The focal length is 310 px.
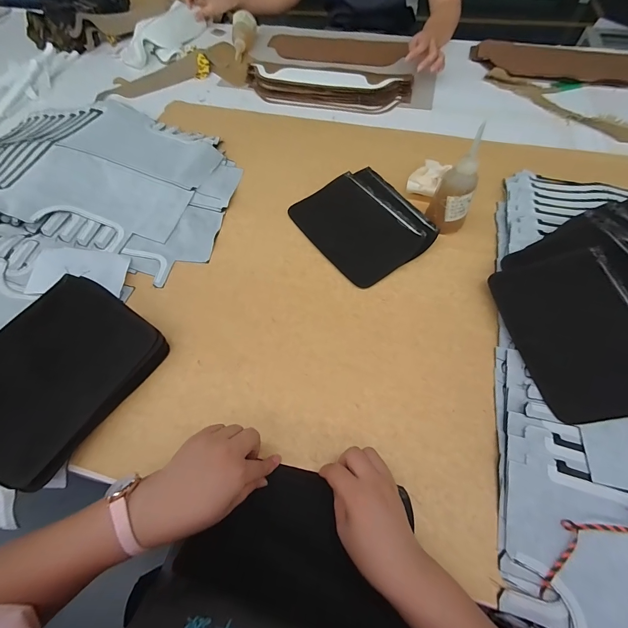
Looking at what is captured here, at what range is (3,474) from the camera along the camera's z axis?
1.108 feet

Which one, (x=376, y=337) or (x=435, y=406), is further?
(x=376, y=337)

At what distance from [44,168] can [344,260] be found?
22.03 inches

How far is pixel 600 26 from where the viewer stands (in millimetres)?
1112

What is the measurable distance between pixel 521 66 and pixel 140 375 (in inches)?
42.96

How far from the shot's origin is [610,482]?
336 millimetres

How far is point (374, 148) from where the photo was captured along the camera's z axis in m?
0.64

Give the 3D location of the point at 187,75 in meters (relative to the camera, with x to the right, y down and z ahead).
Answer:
(-0.336, -0.633, 0.833)

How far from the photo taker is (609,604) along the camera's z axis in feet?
0.95

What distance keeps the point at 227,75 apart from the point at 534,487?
1.10m

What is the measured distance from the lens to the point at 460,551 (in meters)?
0.33

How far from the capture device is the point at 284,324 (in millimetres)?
477

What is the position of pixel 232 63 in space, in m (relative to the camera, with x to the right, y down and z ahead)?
(-0.229, -0.701, 0.879)

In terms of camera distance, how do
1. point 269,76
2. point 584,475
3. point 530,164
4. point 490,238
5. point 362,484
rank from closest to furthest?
1. point 362,484
2. point 584,475
3. point 490,238
4. point 530,164
5. point 269,76

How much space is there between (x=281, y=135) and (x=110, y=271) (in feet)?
1.43

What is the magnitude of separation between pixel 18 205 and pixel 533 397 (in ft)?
2.69

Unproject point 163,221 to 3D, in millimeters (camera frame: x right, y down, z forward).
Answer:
(-270, -166, 561)

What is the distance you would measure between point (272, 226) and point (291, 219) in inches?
1.42

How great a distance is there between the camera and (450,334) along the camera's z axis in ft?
1.50

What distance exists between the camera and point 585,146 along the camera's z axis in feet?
2.17

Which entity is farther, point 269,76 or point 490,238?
point 269,76

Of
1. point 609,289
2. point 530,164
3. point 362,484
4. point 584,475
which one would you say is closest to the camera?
point 362,484

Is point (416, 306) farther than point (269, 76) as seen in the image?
No
